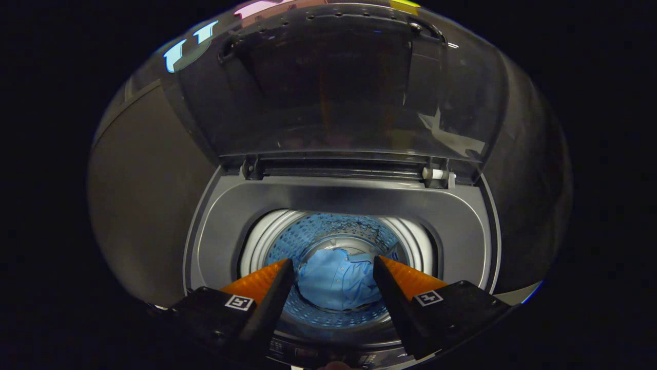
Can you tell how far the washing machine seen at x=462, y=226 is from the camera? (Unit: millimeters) 151 mm
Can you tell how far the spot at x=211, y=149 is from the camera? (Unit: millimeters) 208 mm
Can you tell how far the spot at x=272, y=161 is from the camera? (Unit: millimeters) 220 mm
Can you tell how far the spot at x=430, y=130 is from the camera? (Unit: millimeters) 145 mm
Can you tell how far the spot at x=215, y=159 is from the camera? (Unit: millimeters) 221 mm
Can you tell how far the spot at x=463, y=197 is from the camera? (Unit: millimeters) 152 mm
